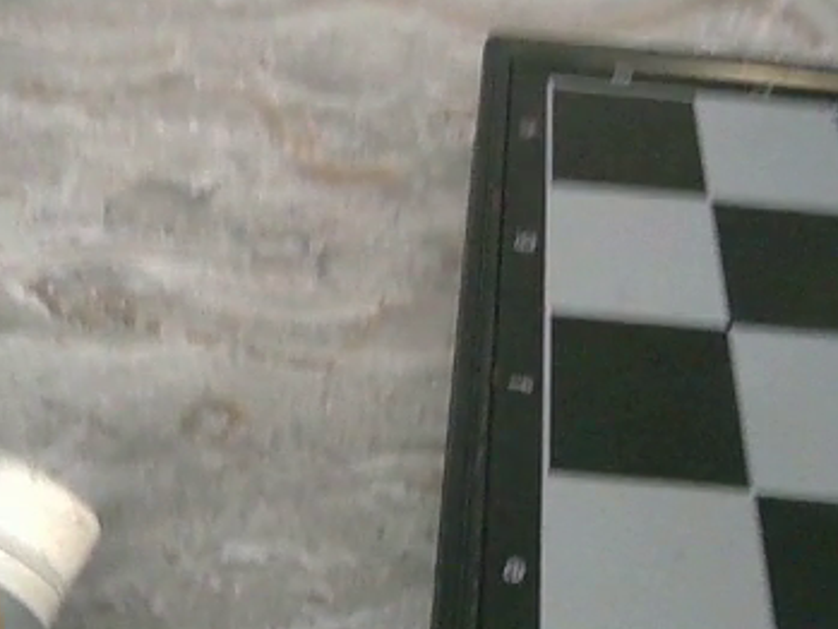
Sliding the white-capped bottle located at column 10, row 536 over to the black-and-white chequered board located at column 827, row 363 would move it in the image in this vertical direction: up.
To place the white-capped bottle located at column 10, row 536 at the black-and-white chequered board located at column 827, row 363, the robot would have to move it horizontally to the right in the image.
